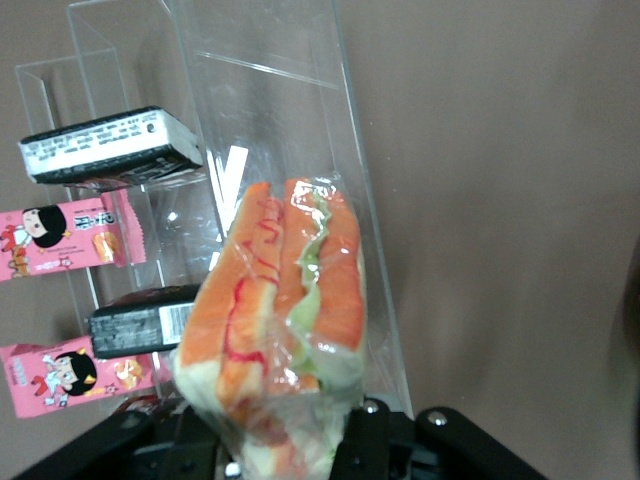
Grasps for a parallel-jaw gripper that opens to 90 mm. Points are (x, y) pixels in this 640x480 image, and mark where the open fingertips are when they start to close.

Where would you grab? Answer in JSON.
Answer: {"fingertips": [[113, 111], [137, 198]]}

